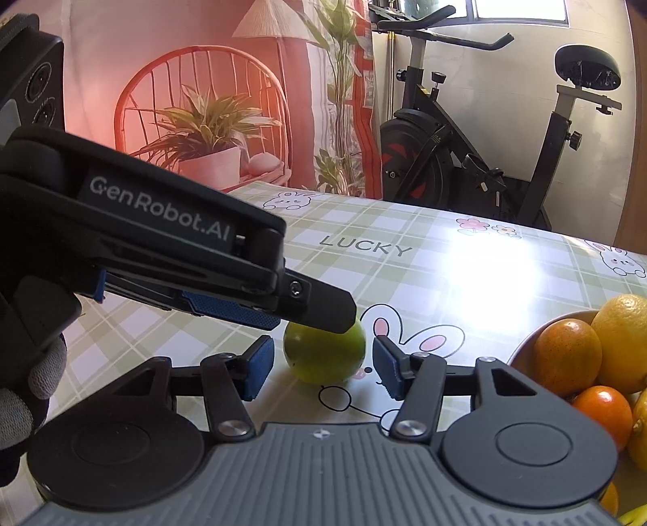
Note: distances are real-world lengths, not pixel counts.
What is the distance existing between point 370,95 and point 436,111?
0.251 m

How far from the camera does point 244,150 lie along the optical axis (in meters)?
0.628

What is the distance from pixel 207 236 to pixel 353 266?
0.681 feet

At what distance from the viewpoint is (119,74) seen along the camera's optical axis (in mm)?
400

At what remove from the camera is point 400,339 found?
18.3cm

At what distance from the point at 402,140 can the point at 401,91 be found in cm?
27.0

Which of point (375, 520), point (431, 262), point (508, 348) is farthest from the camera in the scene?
point (431, 262)

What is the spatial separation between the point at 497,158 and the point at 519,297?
1.203 m

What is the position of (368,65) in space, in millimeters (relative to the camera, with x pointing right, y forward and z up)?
(181, 915, 724)

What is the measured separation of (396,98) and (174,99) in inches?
39.70

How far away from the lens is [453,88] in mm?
1094

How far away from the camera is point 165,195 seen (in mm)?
60

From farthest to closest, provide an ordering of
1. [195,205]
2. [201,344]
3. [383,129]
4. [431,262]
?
[383,129], [431,262], [201,344], [195,205]

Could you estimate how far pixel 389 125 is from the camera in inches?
44.01

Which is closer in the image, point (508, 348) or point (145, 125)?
point (508, 348)

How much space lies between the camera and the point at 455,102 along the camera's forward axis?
44.13 inches

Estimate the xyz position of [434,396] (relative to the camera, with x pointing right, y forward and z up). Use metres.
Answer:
(0.030, 0.069, -0.034)

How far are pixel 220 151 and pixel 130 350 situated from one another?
511mm

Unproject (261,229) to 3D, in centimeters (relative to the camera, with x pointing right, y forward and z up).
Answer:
(-1.4, 7.5, 0.9)

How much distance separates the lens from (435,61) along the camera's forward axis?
1.076 meters

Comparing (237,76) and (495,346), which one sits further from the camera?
(237,76)

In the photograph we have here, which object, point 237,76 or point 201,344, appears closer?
point 201,344

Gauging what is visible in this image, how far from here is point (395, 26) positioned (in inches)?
28.26
